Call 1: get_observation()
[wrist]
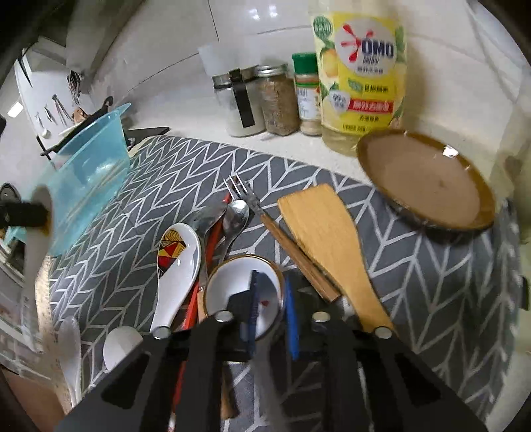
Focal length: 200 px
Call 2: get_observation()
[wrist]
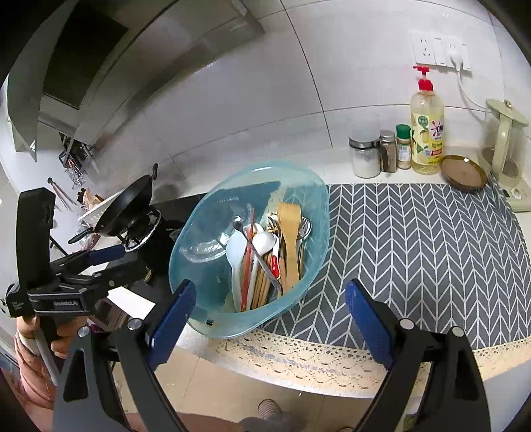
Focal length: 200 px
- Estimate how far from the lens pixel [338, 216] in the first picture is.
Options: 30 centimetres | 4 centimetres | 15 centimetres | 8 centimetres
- 15 centimetres
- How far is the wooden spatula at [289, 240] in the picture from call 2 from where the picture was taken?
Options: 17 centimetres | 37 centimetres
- 37 centimetres
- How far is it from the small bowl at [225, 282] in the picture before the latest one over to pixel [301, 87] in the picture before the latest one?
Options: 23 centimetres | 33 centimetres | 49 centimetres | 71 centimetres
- 23 centimetres
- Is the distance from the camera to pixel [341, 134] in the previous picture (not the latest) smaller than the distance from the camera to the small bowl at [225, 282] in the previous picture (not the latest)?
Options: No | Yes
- No
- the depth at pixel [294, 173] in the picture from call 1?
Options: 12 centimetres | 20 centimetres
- 20 centimetres
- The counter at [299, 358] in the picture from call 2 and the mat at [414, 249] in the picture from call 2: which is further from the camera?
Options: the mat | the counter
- the mat
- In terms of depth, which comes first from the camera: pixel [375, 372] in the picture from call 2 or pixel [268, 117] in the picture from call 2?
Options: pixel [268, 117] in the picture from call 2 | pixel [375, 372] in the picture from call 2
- pixel [375, 372] in the picture from call 2
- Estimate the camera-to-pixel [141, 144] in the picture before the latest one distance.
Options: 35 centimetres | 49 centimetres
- 35 centimetres
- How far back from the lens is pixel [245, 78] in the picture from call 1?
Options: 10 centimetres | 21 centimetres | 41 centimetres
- 21 centimetres
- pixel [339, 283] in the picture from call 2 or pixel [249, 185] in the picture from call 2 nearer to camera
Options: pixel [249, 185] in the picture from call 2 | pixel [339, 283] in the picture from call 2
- pixel [339, 283] in the picture from call 2
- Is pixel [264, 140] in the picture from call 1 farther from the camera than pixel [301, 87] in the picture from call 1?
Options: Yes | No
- Yes
